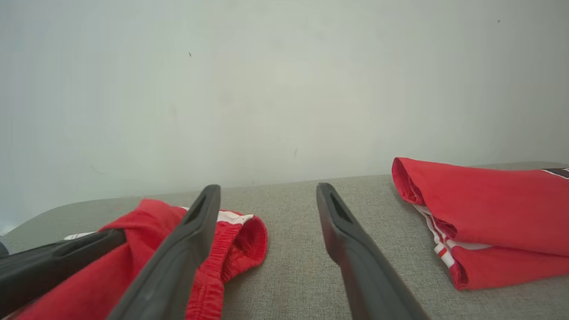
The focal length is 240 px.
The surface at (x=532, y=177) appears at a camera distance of 25.1 centimetres.
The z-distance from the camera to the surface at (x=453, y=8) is 40.1 centimetres.
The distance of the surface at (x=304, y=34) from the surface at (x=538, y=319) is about 47.0 centimetres.
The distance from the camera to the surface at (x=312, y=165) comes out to 55.4 centimetres.
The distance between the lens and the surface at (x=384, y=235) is 25.7 centimetres.
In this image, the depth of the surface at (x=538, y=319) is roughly 16.0 centimetres.
